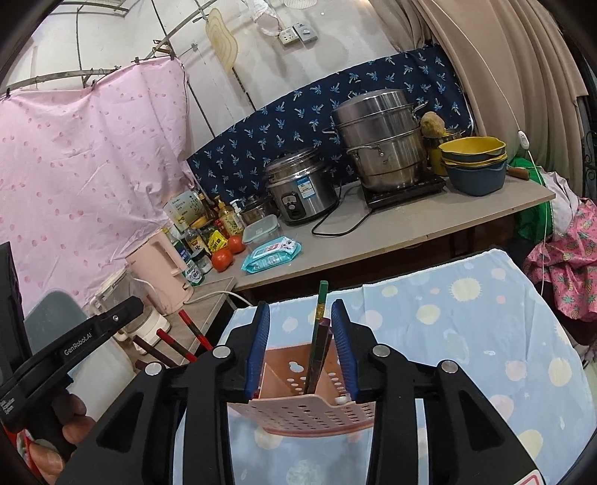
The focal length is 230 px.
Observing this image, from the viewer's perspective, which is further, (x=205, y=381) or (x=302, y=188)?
(x=302, y=188)

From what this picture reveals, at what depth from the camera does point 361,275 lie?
63.7cm

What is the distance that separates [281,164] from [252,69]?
25.68 inches

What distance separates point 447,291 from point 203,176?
4.088ft

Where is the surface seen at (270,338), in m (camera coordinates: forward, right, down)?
(0.456, -0.061, 0.181)

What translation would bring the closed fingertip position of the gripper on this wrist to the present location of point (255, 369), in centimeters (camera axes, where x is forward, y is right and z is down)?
(-5.3, -1.7, 0.7)

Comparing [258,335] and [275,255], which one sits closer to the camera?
[258,335]

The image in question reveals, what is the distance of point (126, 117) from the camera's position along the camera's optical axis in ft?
2.344

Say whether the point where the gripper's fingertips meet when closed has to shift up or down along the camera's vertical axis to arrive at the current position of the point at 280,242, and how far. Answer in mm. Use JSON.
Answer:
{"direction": "up", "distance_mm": 64}

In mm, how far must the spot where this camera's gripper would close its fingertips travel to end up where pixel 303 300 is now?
401

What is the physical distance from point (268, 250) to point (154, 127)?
0.863 m

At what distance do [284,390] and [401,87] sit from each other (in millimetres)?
1135

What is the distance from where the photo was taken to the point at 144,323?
541 millimetres

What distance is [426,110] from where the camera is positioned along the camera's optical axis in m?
0.755

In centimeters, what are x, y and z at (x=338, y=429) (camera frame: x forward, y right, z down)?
(23.3, 5.0, 23.2)

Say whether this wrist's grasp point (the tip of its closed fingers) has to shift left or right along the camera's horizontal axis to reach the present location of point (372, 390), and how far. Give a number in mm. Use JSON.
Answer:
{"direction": "right", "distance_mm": 22}

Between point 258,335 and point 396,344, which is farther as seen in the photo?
point 396,344

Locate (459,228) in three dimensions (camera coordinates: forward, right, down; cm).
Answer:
(47.5, 39.6, -5.5)

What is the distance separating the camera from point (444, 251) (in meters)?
0.630

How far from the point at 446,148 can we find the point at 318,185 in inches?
19.11

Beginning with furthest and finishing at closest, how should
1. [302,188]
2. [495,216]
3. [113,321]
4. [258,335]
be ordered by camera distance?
[302,188]
[495,216]
[113,321]
[258,335]

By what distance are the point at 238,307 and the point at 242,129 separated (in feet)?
2.724

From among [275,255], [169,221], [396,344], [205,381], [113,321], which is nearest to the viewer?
[205,381]

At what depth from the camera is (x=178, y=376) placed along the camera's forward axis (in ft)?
0.224

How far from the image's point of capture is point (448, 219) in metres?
0.513

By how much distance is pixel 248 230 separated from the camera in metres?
0.900

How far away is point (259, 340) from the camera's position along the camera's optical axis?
91mm
